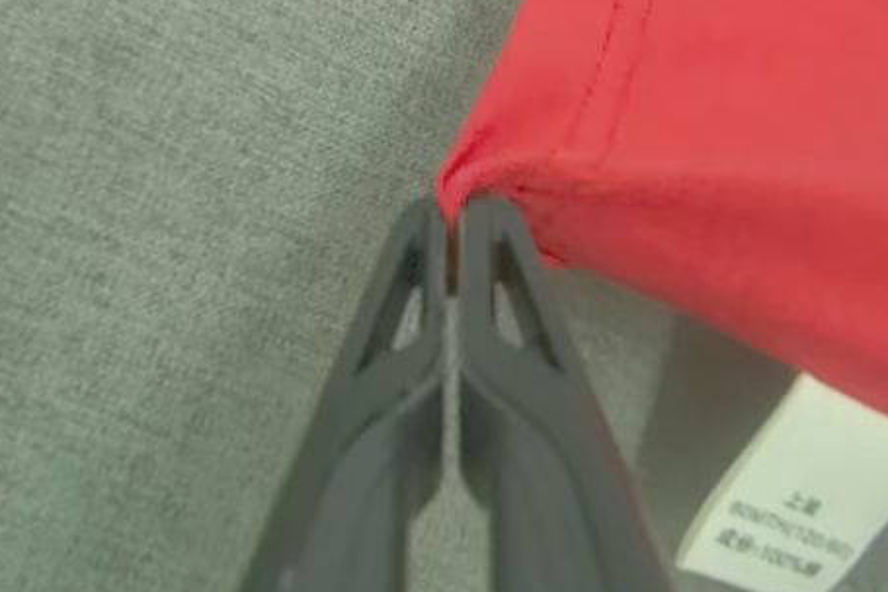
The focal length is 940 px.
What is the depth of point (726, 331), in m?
0.15
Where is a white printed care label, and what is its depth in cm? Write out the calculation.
Location: (834, 465)
Edges: (743, 587), (874, 411)
Span in pixels = √((874 − 743)² + (587 − 411)²) = 219 px
Real span ≈ 3.3 cm
Depth = focal length × real span / span in pixels = 940 × 3.3 / 219 = 14.2 cm
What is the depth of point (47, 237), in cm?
12.3
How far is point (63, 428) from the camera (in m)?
0.12
